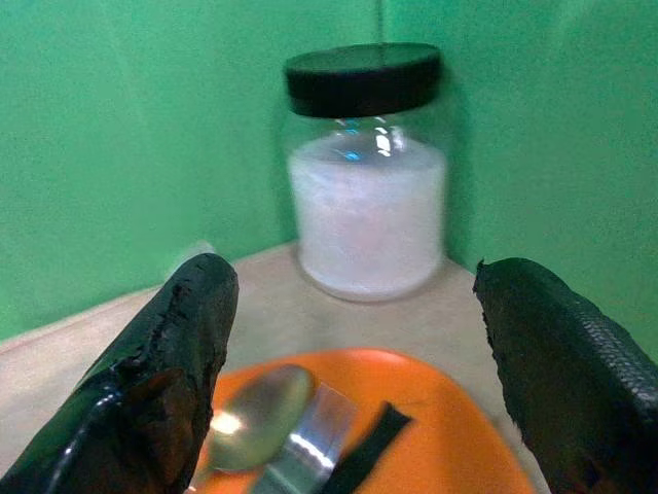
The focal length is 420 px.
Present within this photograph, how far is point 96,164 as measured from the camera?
270 millimetres

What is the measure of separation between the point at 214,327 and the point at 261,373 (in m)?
0.152

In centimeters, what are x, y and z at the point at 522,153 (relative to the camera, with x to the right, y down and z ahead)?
(10.6, -4.9, 22.9)

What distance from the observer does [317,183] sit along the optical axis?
25.2cm

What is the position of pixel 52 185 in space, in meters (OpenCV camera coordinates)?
(-0.178, -0.036, 0.266)

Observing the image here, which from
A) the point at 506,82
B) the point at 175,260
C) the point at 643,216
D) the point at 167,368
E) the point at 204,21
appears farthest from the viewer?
the point at 175,260

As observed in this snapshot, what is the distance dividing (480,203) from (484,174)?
0.066ft

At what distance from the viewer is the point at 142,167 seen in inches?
11.11

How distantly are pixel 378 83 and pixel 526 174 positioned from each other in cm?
9.7

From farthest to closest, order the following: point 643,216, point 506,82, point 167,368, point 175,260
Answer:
point 175,260 > point 506,82 > point 643,216 > point 167,368

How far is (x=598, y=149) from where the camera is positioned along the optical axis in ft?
0.633

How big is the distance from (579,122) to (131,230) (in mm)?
282

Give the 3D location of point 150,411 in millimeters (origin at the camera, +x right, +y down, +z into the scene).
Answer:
(-26, 25, 61)

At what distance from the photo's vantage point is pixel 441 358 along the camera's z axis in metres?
0.238

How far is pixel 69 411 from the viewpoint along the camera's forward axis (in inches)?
2.16

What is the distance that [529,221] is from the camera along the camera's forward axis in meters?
0.240

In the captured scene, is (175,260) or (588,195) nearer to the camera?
(588,195)

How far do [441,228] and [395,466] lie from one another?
0.522 ft

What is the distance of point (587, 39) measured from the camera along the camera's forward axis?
0.599 feet

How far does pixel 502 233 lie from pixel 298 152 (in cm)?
13.7

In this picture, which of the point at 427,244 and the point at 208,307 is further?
the point at 427,244

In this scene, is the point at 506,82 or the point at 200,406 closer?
the point at 200,406

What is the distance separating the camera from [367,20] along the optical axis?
0.297 metres
